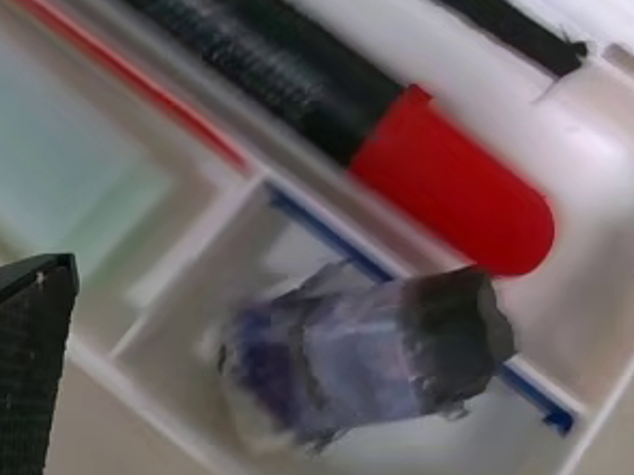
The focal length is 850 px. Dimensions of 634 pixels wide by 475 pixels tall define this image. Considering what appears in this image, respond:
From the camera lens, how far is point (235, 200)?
0.133m

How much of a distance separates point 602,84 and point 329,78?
0.049 metres

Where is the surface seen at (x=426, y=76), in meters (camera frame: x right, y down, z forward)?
(0.020, -0.029, 0.152)

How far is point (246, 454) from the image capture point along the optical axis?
13.4 centimetres

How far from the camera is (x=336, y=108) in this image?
14.4 centimetres

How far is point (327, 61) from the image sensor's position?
145 millimetres

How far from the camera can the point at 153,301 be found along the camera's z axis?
127 mm

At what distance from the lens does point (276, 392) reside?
0.412 feet

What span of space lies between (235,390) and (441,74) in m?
0.067

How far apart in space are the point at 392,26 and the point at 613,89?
0.041 meters

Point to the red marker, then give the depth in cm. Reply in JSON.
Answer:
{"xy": [239, 35], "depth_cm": 14.5}

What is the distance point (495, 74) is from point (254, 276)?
0.189 feet

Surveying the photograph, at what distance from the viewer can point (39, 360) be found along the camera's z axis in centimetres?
9.1

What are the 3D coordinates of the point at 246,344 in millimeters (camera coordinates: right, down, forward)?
(-11, 16, 131)

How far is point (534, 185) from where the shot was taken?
15.0cm
